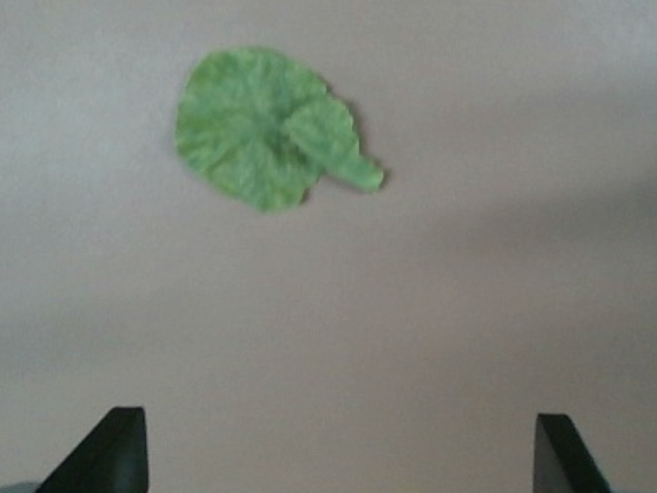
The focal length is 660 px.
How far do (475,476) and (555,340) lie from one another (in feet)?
0.397

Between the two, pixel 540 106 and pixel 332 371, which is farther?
pixel 332 371

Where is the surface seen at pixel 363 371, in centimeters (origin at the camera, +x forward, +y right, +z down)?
(49.3, 2.7, 9.1)

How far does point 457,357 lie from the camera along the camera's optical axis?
486 mm

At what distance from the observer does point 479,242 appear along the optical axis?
0.467 m

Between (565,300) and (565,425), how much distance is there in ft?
1.157

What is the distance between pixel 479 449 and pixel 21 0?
1.497 feet

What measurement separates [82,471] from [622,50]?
0.431 meters

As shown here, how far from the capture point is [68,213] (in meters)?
0.481

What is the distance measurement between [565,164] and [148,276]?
308mm

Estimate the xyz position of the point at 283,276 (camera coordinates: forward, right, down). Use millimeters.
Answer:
(482, -31, 20)

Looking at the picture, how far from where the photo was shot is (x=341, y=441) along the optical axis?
50.5 cm

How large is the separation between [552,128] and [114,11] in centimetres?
31.2

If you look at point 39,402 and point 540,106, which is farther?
point 39,402

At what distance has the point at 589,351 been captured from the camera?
0.479m

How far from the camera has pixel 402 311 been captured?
18.96 inches

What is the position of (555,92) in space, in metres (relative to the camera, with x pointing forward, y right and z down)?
(0.441, 0.158, -0.107)

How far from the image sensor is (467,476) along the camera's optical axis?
0.505 metres

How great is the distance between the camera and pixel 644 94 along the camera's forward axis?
437mm

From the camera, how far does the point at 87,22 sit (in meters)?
0.452

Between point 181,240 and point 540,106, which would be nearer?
point 540,106
